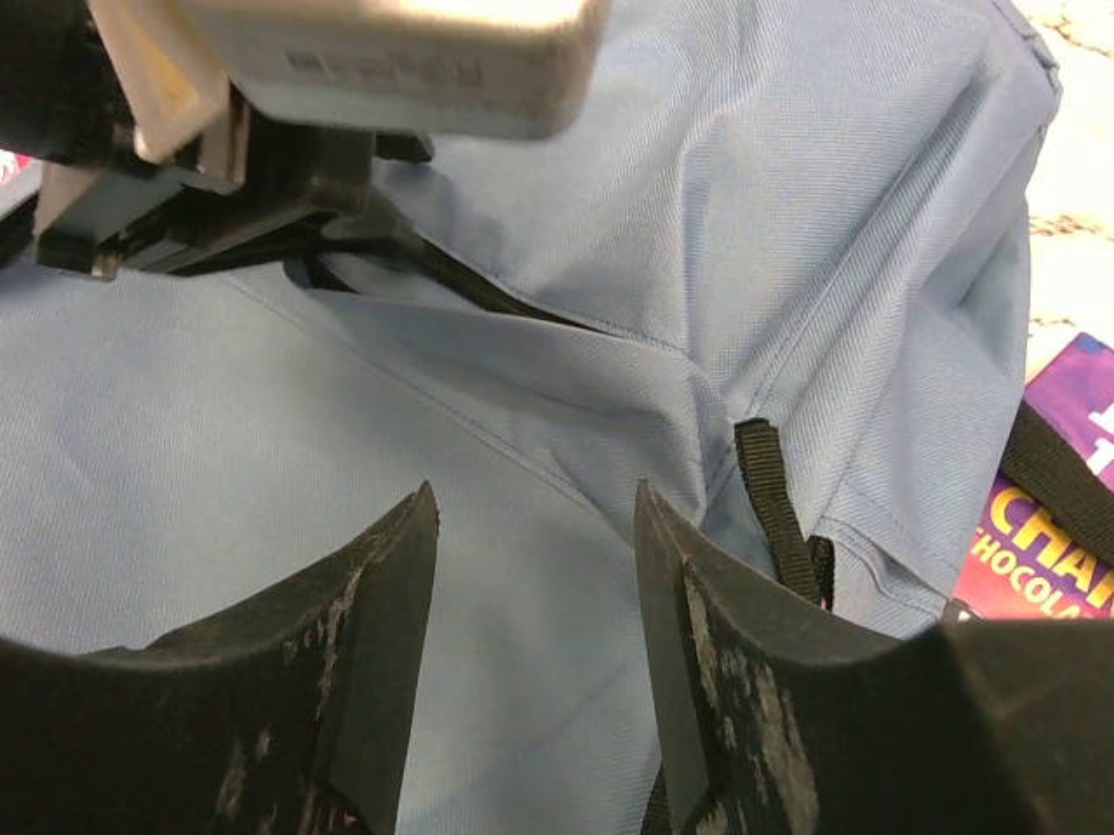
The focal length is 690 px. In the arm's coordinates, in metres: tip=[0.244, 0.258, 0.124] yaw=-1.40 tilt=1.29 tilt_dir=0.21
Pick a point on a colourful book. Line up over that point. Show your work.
Colourful book: pixel (1027, 569)
Going straight down, the gripper lands at: (563, 562)
Gap right in the image: about 0.142 m
Gap up in the image: about 0.000 m
Image right, in the arm's axes = (cos(yaw), sin(yaw)) = (cos(-1.40), sin(-1.40)) = (0.170, -0.985)
Image up, in the arm's axes = (-sin(yaw), cos(yaw)) = (0.985, 0.170)
Move = gap right * image right + gap up * image up = 0.142 * (0.170, -0.985) + 0.000 * (0.985, 0.170) = (0.024, -0.140) m
Goal = tip + move = (0.244, 0.258) + (0.024, -0.140) = (0.268, 0.118) m
Distance to move = sqrt(0.024^2 + (-0.140)^2) = 0.142 m
Already lined up (within 0.02 m)? 0.142 >= 0.02, so no
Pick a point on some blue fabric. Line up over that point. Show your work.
Blue fabric: pixel (778, 204)
Going straight down, the gripper lands at: (563, 562)
Gap right in the image: about 0.066 m
Gap up in the image: about 0.090 m
Image right, in the arm's axes = (cos(yaw), sin(yaw)) = (cos(-1.40), sin(-1.40)) = (0.170, -0.985)
Image up, in the arm's axes = (-sin(yaw), cos(yaw)) = (0.985, 0.170)
Move = gap right * image right + gap up * image up = 0.066 * (0.170, -0.985) + 0.090 * (0.985, 0.170) = (0.100, -0.050) m
Goal = tip + move = (0.244, 0.258) + (0.100, -0.050) = (0.344, 0.208) m
Distance to move = sqrt(0.100^2 + (-0.050)^2) = 0.112 m
Already lined up (within 0.02 m)? 0.112 >= 0.02, so no
